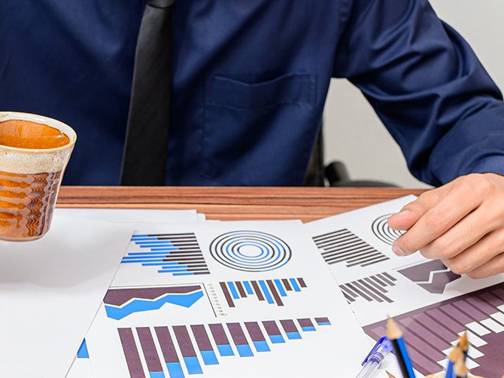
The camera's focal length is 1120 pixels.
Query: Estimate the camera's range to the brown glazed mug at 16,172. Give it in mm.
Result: Around 831 millimeters
